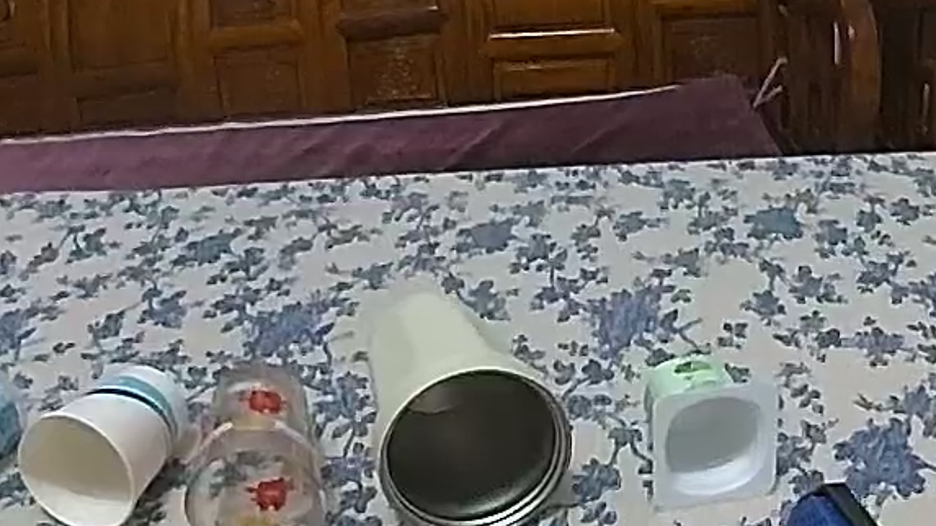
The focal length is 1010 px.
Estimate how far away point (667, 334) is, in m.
0.616
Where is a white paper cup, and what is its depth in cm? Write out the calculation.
Pixel: (95, 454)
Edge pixels: (54, 409), (156, 478)
Apparent size = sqrt((156 - 54)**2 + (478 - 409)**2) = 123 px
Physical size ~ 6.2 cm
Depth = focal length * physical size / apparent size = 1010 * 6.2 / 123 = 50.9 cm
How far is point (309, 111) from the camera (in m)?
1.610
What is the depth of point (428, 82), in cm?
155.7
